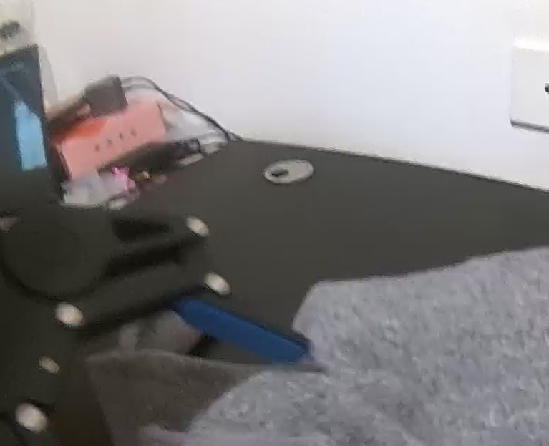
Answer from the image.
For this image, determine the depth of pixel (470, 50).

47.1 centimeters

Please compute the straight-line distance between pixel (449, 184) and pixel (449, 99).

9.3 centimeters

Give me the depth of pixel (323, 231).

49.3 centimeters

